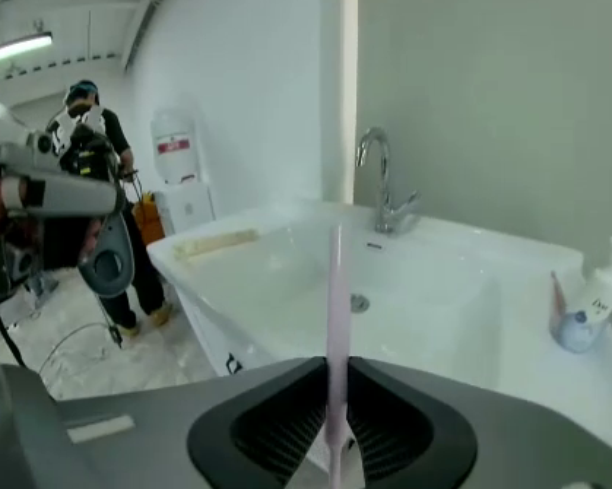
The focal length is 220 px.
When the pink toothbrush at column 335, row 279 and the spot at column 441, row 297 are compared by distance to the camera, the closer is the pink toothbrush at column 335, row 279.
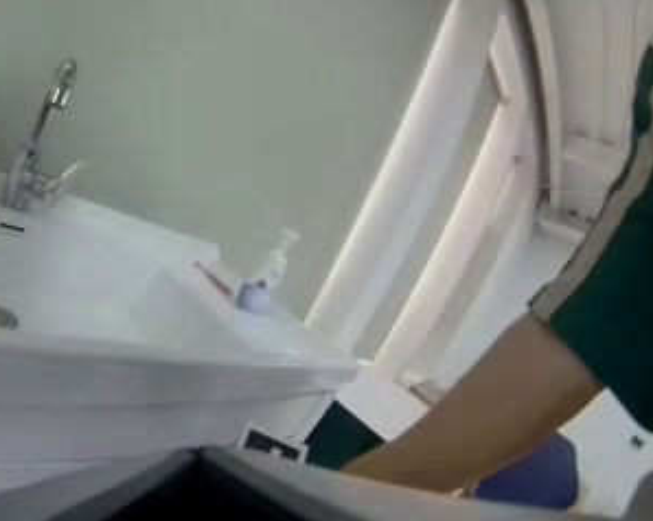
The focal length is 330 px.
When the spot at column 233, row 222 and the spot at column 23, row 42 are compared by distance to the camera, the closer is the spot at column 23, row 42.
